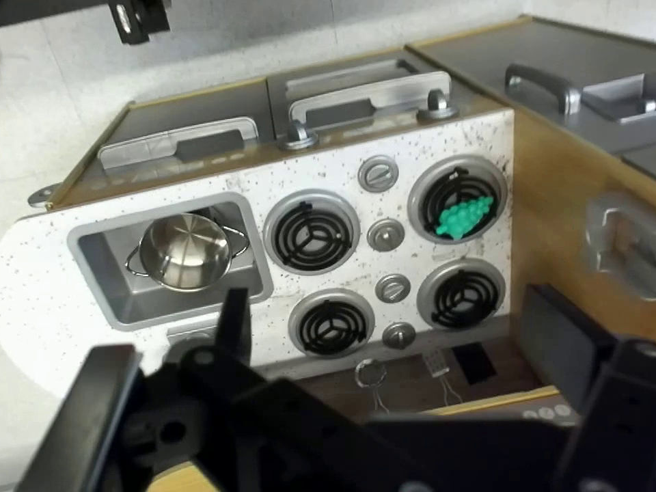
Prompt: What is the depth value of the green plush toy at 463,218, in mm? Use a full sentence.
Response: The camera depth at the green plush toy at 463,218 is 664 millimeters.

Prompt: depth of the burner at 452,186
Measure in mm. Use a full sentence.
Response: The distance between the lens and the burner at 452,186 is 682 millimeters.

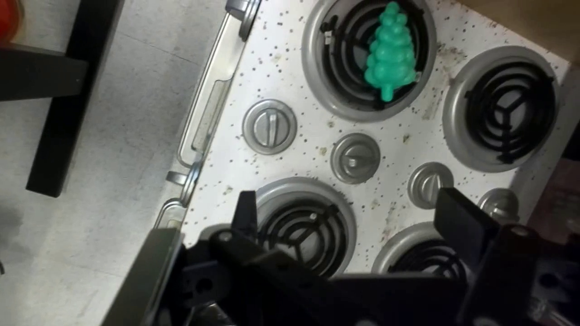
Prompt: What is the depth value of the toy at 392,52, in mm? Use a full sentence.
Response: The camera depth at the toy at 392,52 is 283 millimeters.

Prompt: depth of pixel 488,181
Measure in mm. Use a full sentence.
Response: The distance between the lens and pixel 488,181 is 388 millimeters.

